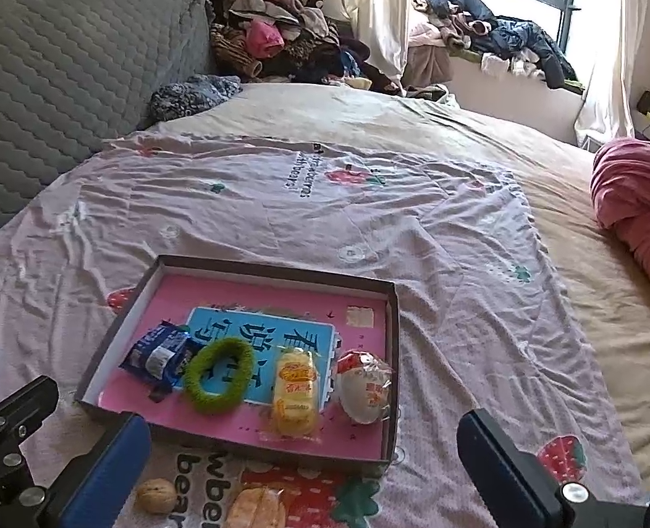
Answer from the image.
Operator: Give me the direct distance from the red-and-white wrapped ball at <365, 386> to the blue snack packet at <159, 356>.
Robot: 201 mm
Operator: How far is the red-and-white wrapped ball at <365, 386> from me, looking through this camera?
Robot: 309 mm
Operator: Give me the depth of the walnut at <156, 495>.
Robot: 241 mm
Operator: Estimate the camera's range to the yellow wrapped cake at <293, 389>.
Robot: 323 mm
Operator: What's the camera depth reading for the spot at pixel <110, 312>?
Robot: 415 mm
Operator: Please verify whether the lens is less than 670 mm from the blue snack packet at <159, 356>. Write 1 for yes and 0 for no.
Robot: 1
